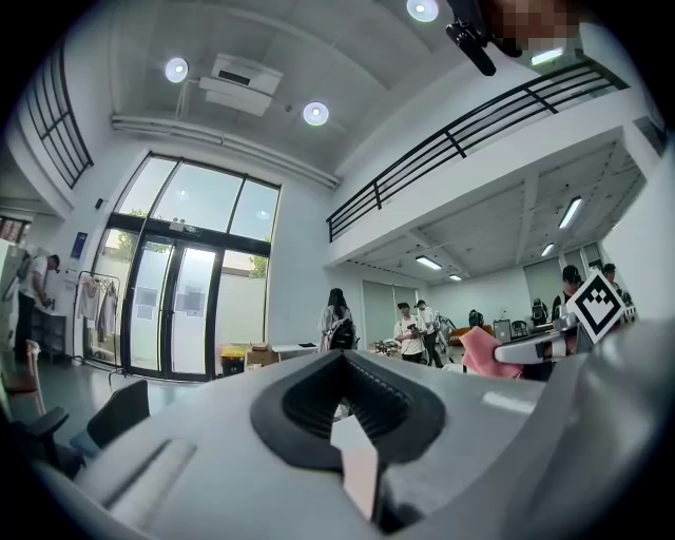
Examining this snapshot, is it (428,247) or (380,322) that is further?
(380,322)

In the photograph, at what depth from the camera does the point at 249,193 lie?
306.4 cm

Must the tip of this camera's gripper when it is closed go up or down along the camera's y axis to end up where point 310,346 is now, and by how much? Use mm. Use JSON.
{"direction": "down", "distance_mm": 1115}

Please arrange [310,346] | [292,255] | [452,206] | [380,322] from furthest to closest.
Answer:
1. [380,322]
2. [292,255]
3. [310,346]
4. [452,206]

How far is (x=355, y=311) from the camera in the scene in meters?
3.647

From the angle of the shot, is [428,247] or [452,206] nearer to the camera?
[452,206]

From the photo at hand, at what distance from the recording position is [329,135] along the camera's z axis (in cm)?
328.3

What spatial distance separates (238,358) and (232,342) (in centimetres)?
39.8

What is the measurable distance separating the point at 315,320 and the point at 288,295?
70.6 centimetres

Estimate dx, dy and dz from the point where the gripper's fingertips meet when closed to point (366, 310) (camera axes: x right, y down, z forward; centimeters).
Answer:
(67.4, 90.1, 382.5)

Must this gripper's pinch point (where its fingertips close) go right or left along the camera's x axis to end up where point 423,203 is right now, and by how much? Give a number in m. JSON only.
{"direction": "right", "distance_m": 1.039}

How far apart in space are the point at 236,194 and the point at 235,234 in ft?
3.251

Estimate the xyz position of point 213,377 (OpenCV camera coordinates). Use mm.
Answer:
(-2032, 1686, 1901)

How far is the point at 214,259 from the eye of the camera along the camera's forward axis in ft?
7.914

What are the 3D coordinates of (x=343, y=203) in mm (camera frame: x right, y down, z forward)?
(90, -1649, 3573)

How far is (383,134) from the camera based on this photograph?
2.621 metres

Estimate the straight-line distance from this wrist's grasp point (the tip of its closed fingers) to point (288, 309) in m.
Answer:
2.867

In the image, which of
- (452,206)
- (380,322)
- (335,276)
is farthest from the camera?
(380,322)

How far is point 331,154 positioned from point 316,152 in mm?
410

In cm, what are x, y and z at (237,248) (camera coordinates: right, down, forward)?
(-191.1, -46.3, 269.0)

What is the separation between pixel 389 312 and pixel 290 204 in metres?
3.901

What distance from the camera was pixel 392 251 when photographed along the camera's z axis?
10.782 ft

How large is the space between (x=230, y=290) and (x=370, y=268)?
333.2cm

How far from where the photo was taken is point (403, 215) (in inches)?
78.18

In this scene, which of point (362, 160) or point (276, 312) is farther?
point (362, 160)

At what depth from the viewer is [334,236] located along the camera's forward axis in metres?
3.589

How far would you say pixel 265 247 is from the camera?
299.5cm
